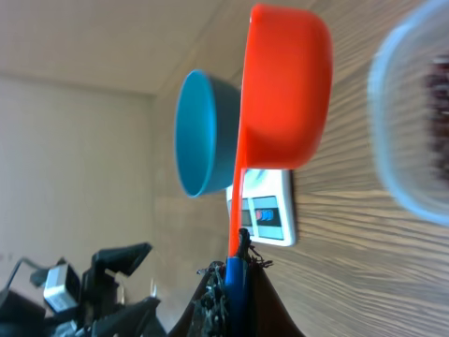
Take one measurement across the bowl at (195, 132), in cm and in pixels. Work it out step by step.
Physical size ≈ 13.8 cm
Opposite edges: (201, 194), (210, 76)
Size in the image = √((210 − 201)² + (194 − 76)²) = 118 px
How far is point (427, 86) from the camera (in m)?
0.186
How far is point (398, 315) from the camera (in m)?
0.247
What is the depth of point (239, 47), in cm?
51.2
